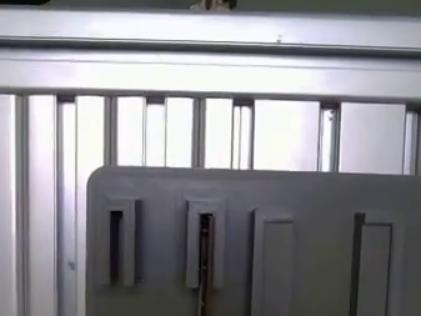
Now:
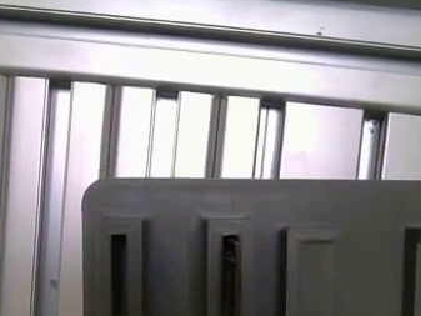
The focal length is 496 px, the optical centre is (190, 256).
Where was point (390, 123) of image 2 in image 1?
[343, 111]
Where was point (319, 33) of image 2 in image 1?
[278, 40]
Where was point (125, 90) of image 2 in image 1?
[120, 100]
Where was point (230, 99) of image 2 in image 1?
[208, 100]
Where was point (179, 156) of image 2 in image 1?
[168, 150]
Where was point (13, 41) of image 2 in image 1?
[24, 66]
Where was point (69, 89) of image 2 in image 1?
[73, 102]
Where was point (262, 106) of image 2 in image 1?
[236, 104]
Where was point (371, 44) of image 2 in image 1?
[323, 46]
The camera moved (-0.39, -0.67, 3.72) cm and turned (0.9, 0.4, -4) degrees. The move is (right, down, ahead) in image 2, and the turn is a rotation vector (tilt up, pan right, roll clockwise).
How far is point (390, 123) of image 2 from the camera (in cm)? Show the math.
Match in image 1: (343, 111)
Lens distortion: small
With the camera's turn undone = (343, 111) rotated by (-0.9, -0.4, 4) degrees = (348, 131)
Disparity in x = 348 - 390 = -42 px
Pixels from centre = 348 - 190 = 158 px
Depth = (focal length * move right - pixels from centre * move ahead) / disparity = (496 * (-0.39) - 158 * 3.72) / (-42) = (-193.44 - 587.76) / (-42) = -781.2 / (-42) = 18.6 cm
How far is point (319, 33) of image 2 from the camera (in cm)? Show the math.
Match in image 1: (278, 40)
Lens distortion: small
With the camera's turn undone = (278, 40) rotated by (-0.9, -0.4, 4) degrees = (288, 56)
Disparity in x = 288 - 319 = -31 px
Pixels from centre = 288 - 190 = 98 px
Depth = (focal length * move right - pixels from centre * move ahead) / disparity = (496 * (-0.39) - 98 * 3.72) / (-31) = (-193.44 - 364.56) / (-31) = -558 / (-31) = 18.0 cm
